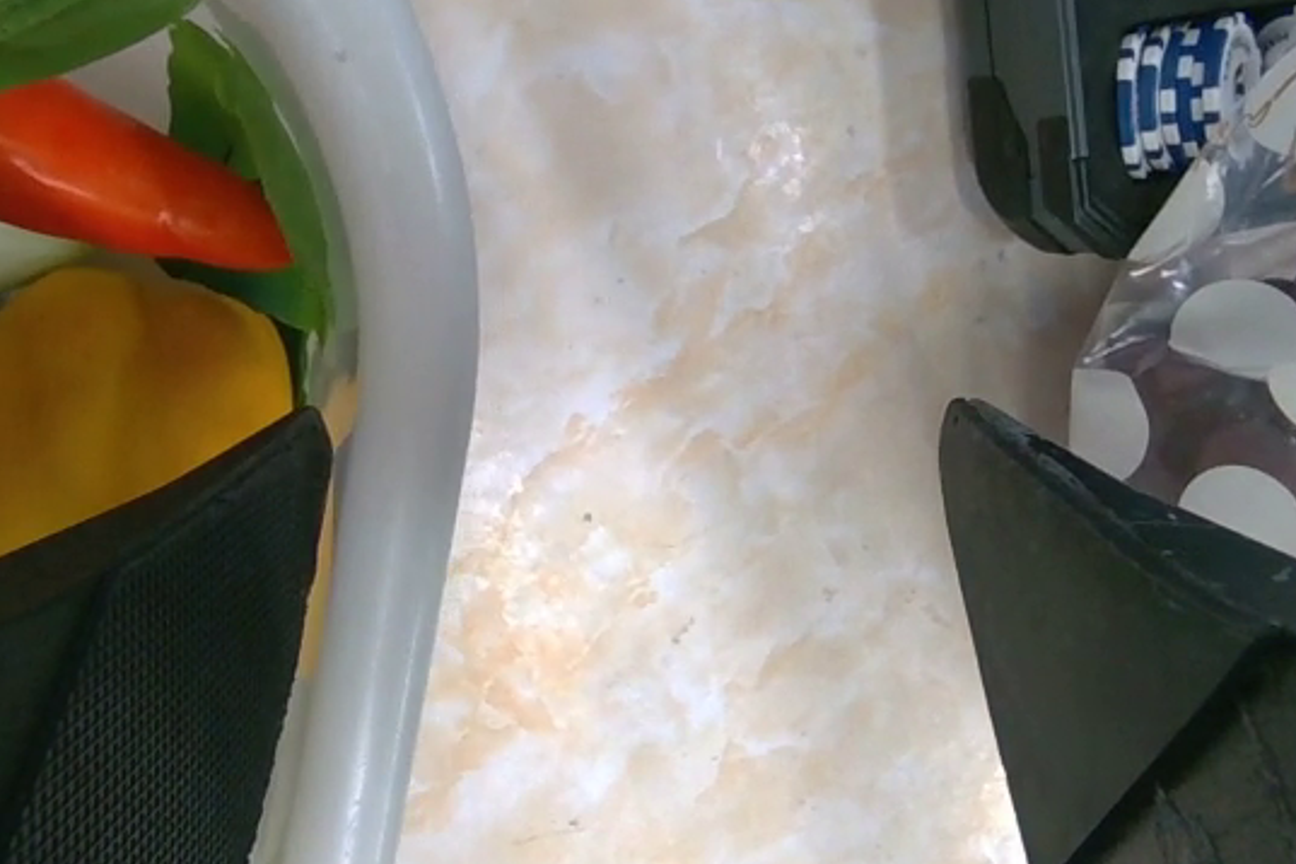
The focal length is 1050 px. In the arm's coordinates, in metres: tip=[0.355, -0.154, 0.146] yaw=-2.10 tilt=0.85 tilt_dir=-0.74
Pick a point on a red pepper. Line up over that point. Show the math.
Red pepper: pixel (42, 160)
Going straight down, the gripper lands at: (528, 341)
Offset right in the image ~ -0.089 m
Offset up in the image ~ 0.039 m
Image right, in the arm's axes = (cos(yaw), sin(yaw)) = (cos(-2.10), sin(-2.10)) = (-0.505, -0.863)
Image up, in the arm's axes = (-sin(yaw), cos(yaw)) = (0.863, -0.505)
Move = offset right * image right + offset up * image up = -0.089 * (-0.505, -0.863) + 0.039 * (0.863, -0.505) = (0.079, 0.057) m
Goal = tip + move = (0.355, -0.154) + (0.079, 0.057) = (0.434, -0.097) m
Distance to move = sqrt(0.079**2 + 0.057**2) = 0.097 m
Lined up before the move (within 0.02 m)? 0.097 >= 0.02, so no
